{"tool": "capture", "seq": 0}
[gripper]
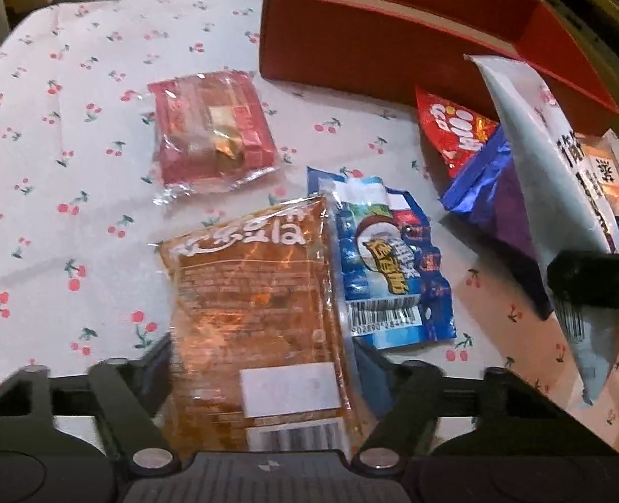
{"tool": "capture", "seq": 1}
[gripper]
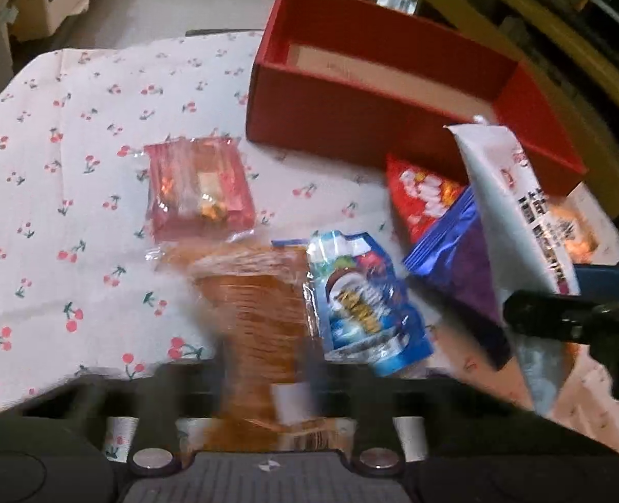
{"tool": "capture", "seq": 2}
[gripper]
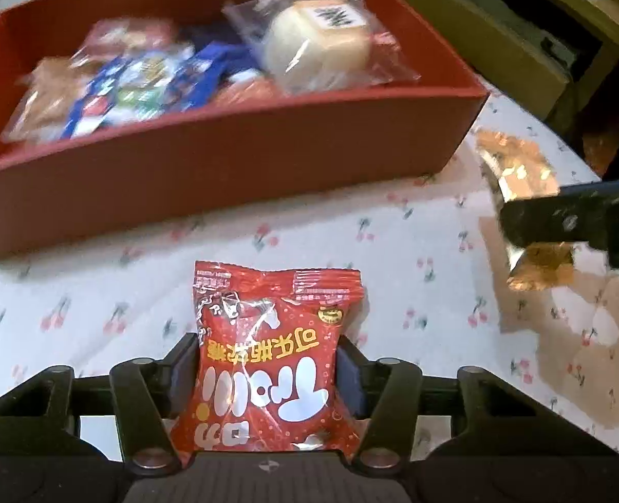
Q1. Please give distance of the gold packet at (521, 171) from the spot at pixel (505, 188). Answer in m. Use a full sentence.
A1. The real-world distance between the gold packet at (521, 171) and the spot at pixel (505, 188) is approximately 0.016 meters.

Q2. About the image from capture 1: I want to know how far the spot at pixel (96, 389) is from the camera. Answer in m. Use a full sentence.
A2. The distance from the camera to the spot at pixel (96, 389) is 0.080 meters.

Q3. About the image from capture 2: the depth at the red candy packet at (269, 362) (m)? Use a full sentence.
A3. The red candy packet at (269, 362) appears at a camera distance of 0.140 meters.

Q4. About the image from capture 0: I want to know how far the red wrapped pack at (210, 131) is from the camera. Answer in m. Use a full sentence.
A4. The range from the camera to the red wrapped pack at (210, 131) is 0.182 meters.

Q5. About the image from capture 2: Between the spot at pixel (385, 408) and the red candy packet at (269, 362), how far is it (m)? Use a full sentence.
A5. A straight line from the red candy packet at (269, 362) to the spot at pixel (385, 408) would be 0.068 meters long.

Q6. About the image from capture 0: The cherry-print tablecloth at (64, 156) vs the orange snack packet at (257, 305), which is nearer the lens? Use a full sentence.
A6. Depth-wise, of the cherry-print tablecloth at (64, 156) and the orange snack packet at (257, 305), the nearer is the orange snack packet.

